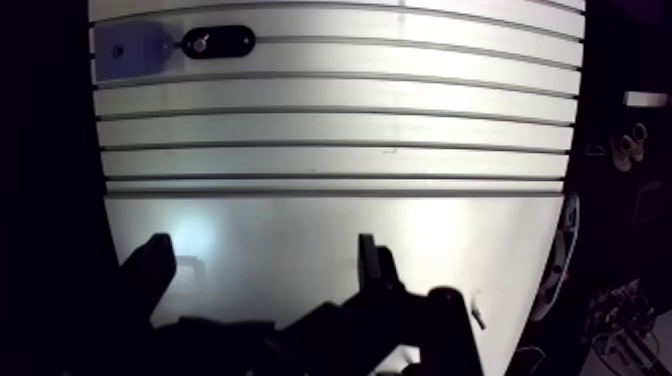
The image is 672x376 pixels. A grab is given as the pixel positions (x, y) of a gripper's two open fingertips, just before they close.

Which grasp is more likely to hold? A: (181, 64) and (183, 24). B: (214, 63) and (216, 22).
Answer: B

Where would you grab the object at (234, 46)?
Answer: [[217, 19], [217, 66]]

